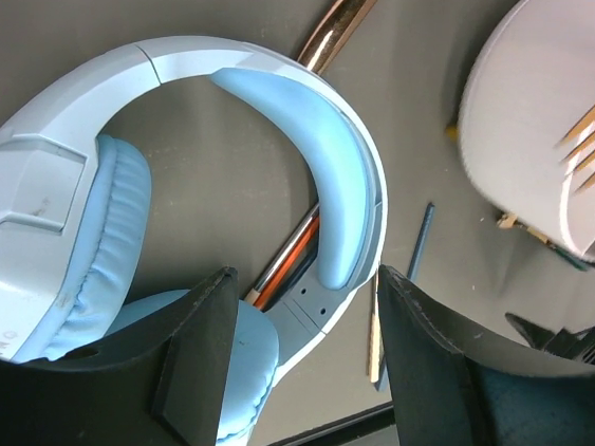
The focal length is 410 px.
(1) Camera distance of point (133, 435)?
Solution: 6.4cm.
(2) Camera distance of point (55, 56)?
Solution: 17.1cm.
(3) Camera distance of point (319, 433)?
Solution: 38.8cm.
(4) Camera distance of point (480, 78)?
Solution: 22.3cm.
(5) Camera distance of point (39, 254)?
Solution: 12.1cm.
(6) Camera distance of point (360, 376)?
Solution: 36.2cm.
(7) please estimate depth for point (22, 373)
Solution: 4.3cm.
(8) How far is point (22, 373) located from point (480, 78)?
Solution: 24.1cm.
